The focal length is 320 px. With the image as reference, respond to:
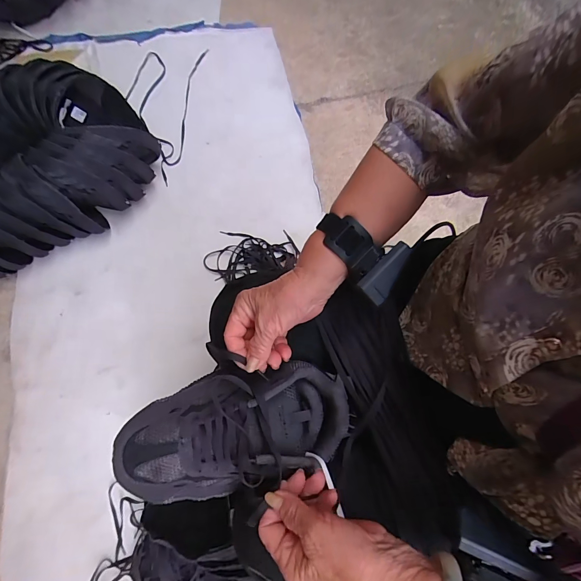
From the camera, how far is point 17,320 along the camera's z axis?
0.763 metres

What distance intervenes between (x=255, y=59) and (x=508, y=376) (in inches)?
47.66

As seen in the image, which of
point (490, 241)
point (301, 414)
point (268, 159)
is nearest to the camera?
point (490, 241)

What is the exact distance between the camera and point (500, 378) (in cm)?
22.1

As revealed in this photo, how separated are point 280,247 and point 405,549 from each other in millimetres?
680

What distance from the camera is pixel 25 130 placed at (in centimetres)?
77.5

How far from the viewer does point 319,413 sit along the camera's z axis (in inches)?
15.31

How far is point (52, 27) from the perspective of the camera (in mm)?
1079

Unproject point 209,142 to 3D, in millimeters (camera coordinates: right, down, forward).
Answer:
(-234, -429, 937)

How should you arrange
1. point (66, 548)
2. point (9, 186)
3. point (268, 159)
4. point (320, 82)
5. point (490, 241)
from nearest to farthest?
point (490, 241) → point (66, 548) → point (9, 186) → point (268, 159) → point (320, 82)

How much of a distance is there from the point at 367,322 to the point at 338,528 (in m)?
0.195

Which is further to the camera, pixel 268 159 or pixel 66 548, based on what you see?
pixel 268 159

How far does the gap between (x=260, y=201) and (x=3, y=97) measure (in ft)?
2.083

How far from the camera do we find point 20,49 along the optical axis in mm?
1050

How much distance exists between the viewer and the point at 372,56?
1.076m

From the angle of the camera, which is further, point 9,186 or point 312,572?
point 9,186

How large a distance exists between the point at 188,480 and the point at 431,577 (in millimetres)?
229

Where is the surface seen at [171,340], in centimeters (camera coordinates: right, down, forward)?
(-29.0, 12.3, 78.8)

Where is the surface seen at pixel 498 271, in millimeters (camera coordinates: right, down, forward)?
(141, -13, 220)

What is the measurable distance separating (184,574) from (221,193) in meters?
0.837

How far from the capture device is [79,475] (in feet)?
2.237

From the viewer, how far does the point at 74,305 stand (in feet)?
2.603

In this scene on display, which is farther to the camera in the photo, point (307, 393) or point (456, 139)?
point (307, 393)
